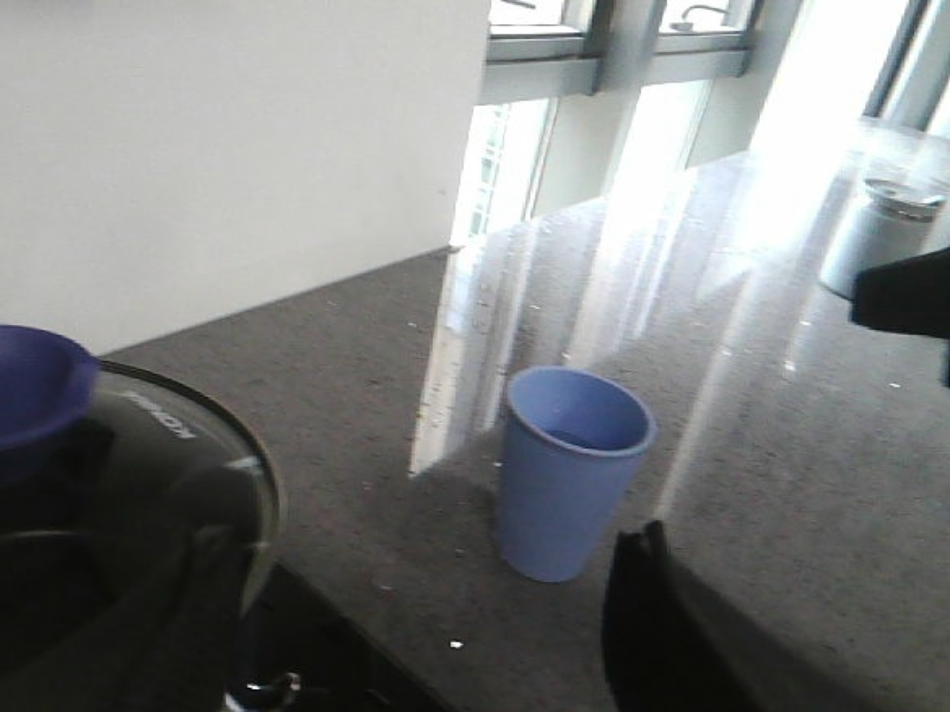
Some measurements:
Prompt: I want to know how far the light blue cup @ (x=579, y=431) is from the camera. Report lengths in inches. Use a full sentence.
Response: The distance from the camera to the light blue cup @ (x=579, y=431) comes out to 19.2 inches.

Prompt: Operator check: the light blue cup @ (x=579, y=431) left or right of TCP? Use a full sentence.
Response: To grasp the light blue cup @ (x=579, y=431), the jaws have to slide right.

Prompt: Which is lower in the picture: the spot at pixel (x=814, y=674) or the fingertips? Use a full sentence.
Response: In the picture, the spot at pixel (x=814, y=674) appears lower than the fingertips.

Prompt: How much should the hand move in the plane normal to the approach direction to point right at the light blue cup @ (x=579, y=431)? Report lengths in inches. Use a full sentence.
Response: It's 3.8 inches to the right and 5.5 inches down in the gripper's frame.

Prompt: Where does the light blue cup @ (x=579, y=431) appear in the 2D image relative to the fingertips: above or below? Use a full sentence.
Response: In the 2D image, the light blue cup @ (x=579, y=431) is above the fingertips.

